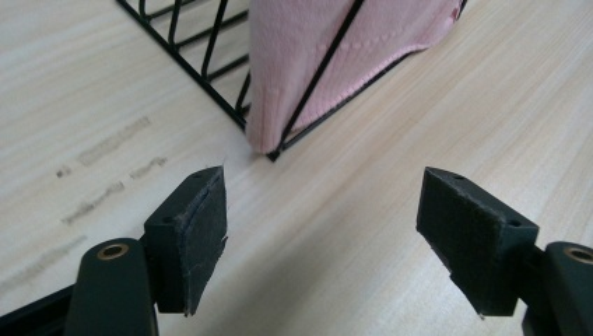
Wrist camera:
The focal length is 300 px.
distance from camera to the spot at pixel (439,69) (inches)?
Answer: 8.2 inches
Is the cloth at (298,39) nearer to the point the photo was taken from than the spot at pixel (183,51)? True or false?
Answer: true
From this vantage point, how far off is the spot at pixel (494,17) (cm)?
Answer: 24.0 centimetres
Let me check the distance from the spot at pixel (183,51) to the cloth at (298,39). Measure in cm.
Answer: 11.9 centimetres
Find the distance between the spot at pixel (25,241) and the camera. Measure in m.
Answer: 0.133 metres
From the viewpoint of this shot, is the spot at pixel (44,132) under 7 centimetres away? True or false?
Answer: false
